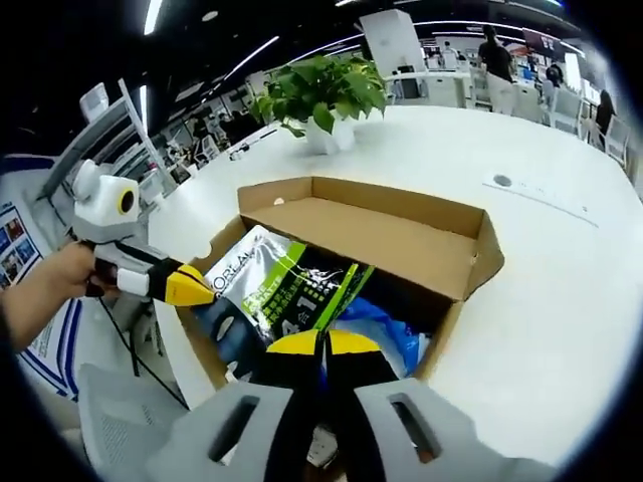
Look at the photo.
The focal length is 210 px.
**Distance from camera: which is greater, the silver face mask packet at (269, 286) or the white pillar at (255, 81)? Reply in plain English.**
In terms of distance to the camera, between the silver face mask packet at (269, 286) and the white pillar at (255, 81) the larger belongs to the white pillar.

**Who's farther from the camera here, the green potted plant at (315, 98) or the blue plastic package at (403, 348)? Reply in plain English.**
As for the green potted plant at (315, 98) and the blue plastic package at (403, 348), the farther away is the green potted plant.

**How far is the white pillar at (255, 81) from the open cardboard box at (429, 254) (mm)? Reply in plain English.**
The direct distance between the white pillar at (255, 81) and the open cardboard box at (429, 254) works out to 6975 millimetres.

